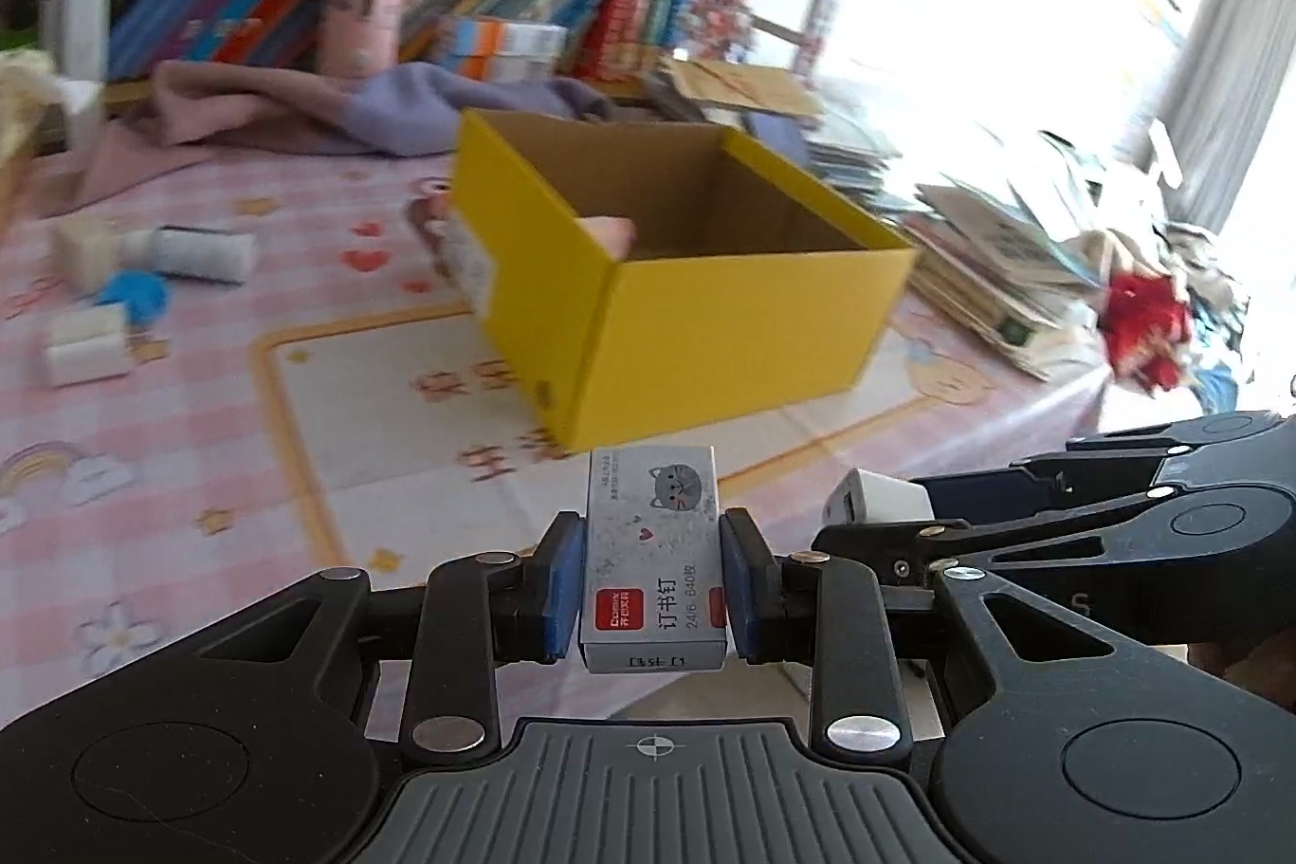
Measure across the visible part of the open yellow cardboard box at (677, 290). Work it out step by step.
Real size ~ 26.7 cm
Endpoints: (491, 280), (896, 302)
Size in pixels = sqrt((896 - 491)**2 + (302 - 280)**2) = 406 px
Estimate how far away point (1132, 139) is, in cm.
269.7
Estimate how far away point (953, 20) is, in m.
1.58
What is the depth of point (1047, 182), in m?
1.83
